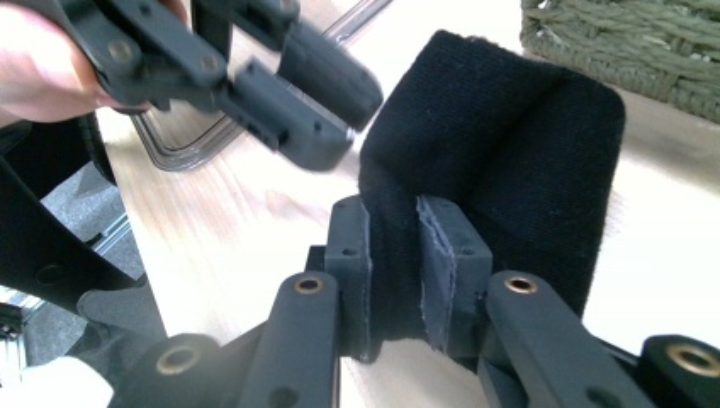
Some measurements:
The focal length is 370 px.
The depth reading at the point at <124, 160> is 23.6 cm.
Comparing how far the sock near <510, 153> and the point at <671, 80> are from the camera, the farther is the point at <671, 80>.
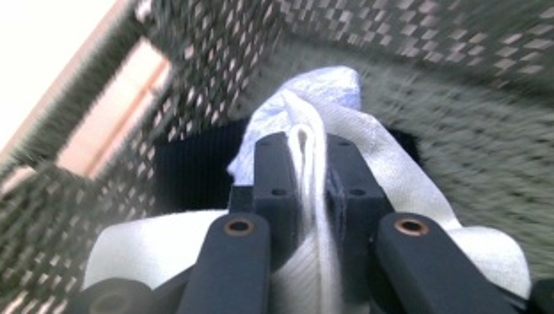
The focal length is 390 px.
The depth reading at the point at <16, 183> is 17.9 cm.
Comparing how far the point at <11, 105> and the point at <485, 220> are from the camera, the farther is the point at <11, 105>.
